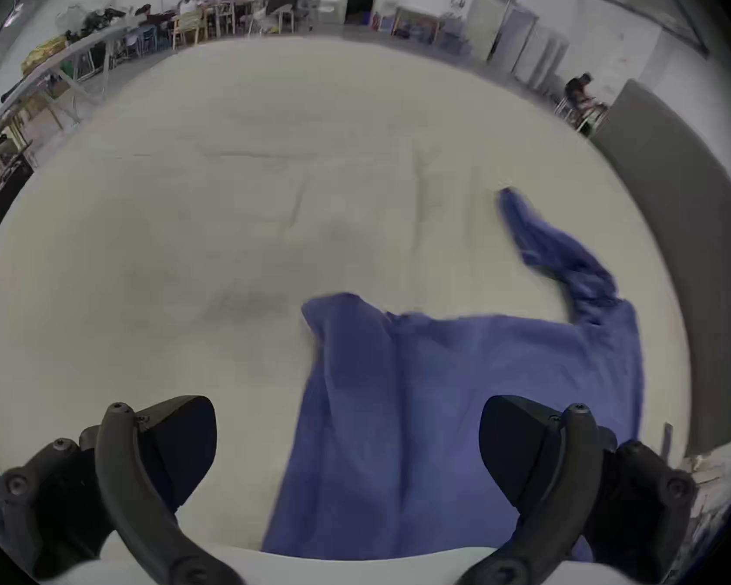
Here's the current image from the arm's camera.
[request] Is the point at column 373, row 153 nearer to the camera than the point at column 236, row 354, or the other way round?
[reply] the point at column 236, row 354
[request] How far apart, point to point, are the point at column 236, row 354 and the point at column 342, row 328? (Unit: centimetres) Round it.
[reply] about 7 centimetres
[request] Distance from camera: which is greater, the point at column 204, row 336 or the point at column 511, row 200?
[reply] the point at column 511, row 200
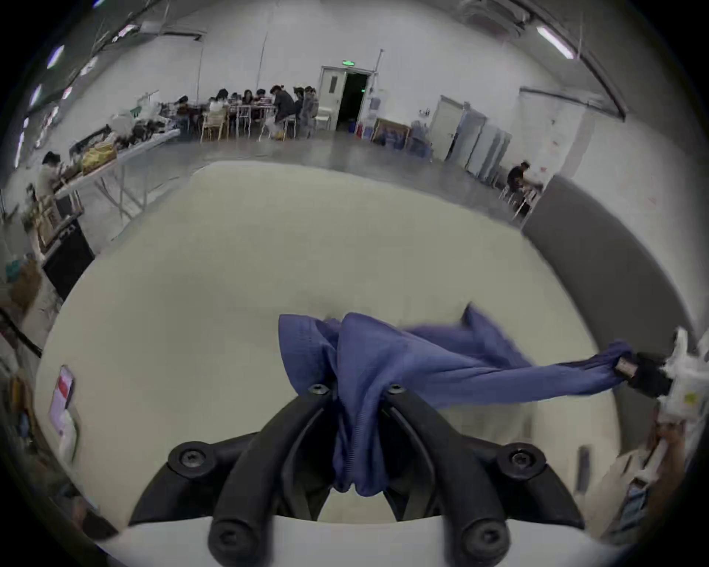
[request] Is the point at column 392, row 216 nearer to the camera than the point at column 186, row 312, or the other way round?
[reply] the point at column 186, row 312
[request] How far apart, point to point, are the point at column 530, row 290 and the point at column 392, row 216? (Unit: centimetres) Round it.
[reply] about 62 centimetres
[request] Distance from camera: which is greater, the point at column 218, row 163 or the point at column 435, row 134?
[reply] the point at column 435, row 134
